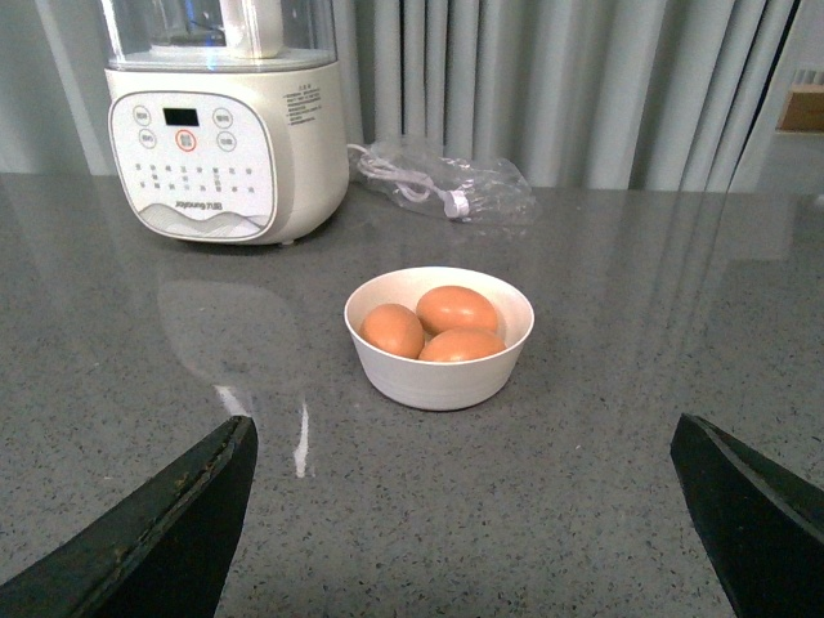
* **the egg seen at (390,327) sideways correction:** left 2 cm
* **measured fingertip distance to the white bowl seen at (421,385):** 19 cm
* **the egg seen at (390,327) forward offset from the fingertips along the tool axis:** 19 cm
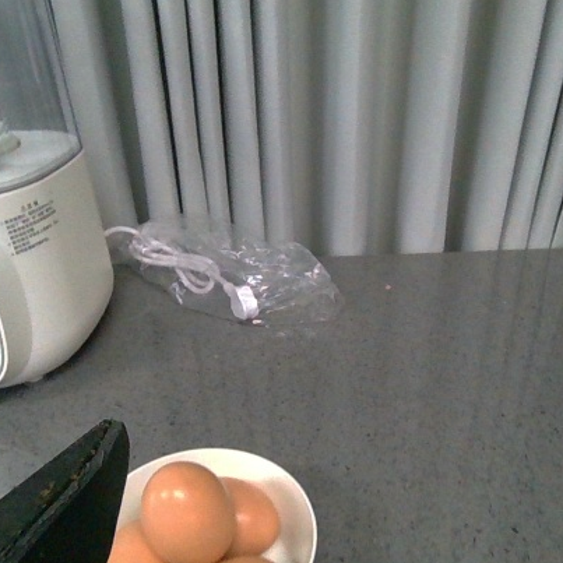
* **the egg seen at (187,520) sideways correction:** left 6 cm
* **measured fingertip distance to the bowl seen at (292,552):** 21 cm
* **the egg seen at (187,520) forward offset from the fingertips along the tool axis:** 9 cm
